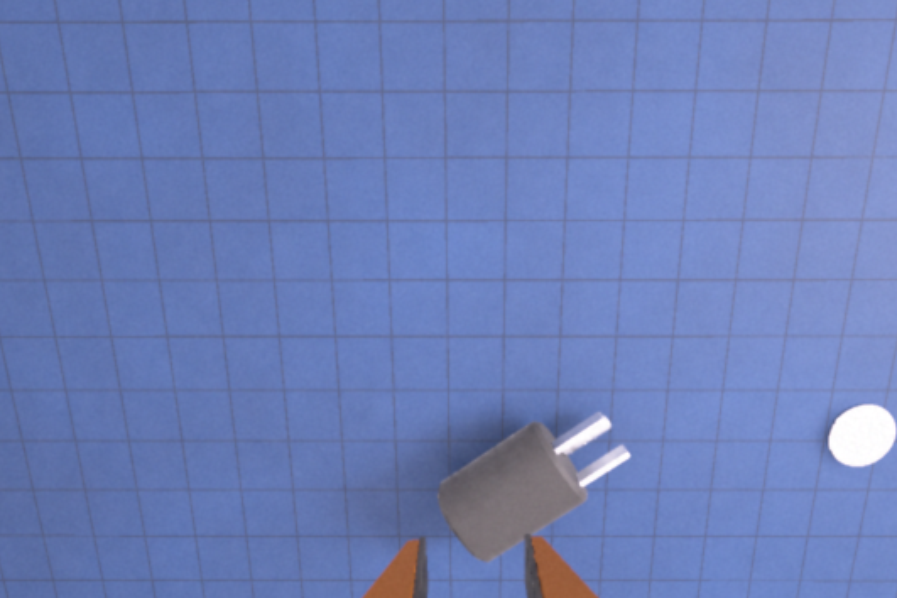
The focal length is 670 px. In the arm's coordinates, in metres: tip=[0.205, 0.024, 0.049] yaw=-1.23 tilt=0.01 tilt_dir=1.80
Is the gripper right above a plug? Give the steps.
Plug: pixel (521, 487)
Where the gripper would land: (474, 415)
Offset right in the image ≈ 0.012 m
Offset up in the image ≈ -0.013 m
Image right, in the arm's axes = (cos(yaw), sin(yaw)) = (cos(-1.23), sin(-1.23)) = (0.334, -0.942)
Image up, in the arm's axes = (-sin(yaw), cos(yaw)) = (0.942, 0.334)
Move = offset right × image right + offset up × image up = 0.012 × (0.334, -0.942) + (-0.013) × (0.942, 0.334) = (-0.008, -0.016) m
New position = tip + move = (0.205, 0.024) + (-0.008, -0.016) = (0.197, 0.008) m
Length of the move = √((-0.008)² + (-0.016)²) = 0.018 m
Lined up (within 0.02 m)? 0.018 < 0.02, so yes
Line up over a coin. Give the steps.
Coin: pixel (860, 434)
Where the gripper would land: (474, 415)
Offset right in the image ≈ 0.120 m
Offset up in the image ≈ -0.009 m
Image right, in the arm's axes = (cos(yaw), sin(yaw)) = (cos(-1.23), sin(-1.23)) = (0.334, -0.942)
Image up, in the arm's axes = (-sin(yaw), cos(yaw)) = (0.942, 0.334)
Move = offset right × image right + offset up × image up = 0.120 × (0.334, -0.942) + (-0.009) × (0.942, 0.334) = (0.032, -0.116) m
New position = tip + move = (0.205, 0.024) + (0.032, -0.116) = (0.237, -0.092) m
Length of the move = √(0.032² + (-0.116)²) = 0.120 m
Lined up to begin with (within 0.02 m)? 0.120 ≥ 0.02, so no
